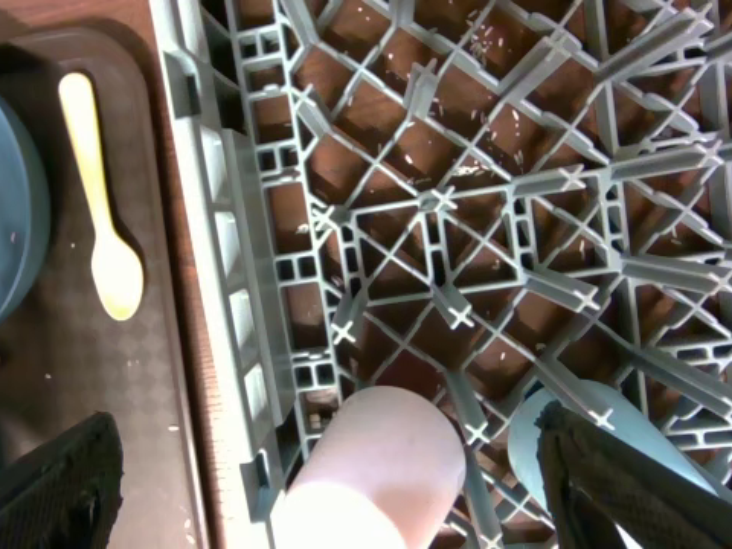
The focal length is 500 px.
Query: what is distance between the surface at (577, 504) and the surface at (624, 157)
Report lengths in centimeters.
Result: approx. 23.9 cm
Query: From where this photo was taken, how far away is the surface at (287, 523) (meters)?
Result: approx. 0.201 m
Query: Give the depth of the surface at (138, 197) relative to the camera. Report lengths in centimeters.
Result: approx. 30.9 cm
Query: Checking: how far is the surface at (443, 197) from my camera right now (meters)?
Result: approx. 0.254 m
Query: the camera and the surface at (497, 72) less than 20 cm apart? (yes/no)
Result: no
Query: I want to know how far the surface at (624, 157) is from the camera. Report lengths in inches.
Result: approx. 10.9 in
